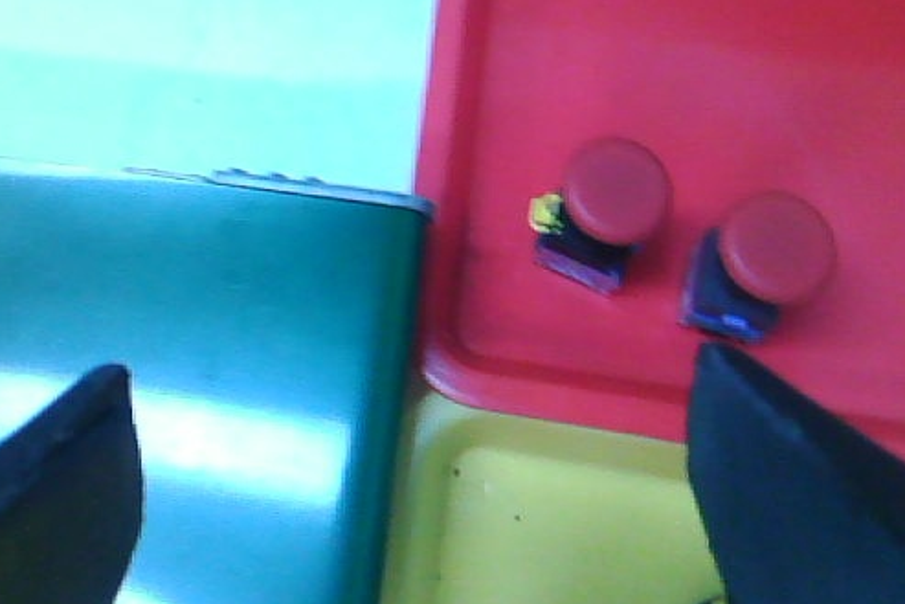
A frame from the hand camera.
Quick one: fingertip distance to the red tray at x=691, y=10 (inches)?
13.3
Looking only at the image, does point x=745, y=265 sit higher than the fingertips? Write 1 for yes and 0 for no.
1
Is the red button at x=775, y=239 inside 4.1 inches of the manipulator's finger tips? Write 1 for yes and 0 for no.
0
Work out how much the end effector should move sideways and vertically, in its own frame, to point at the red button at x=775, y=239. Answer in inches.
right 4.7, down 2.1
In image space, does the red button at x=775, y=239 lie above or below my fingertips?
above
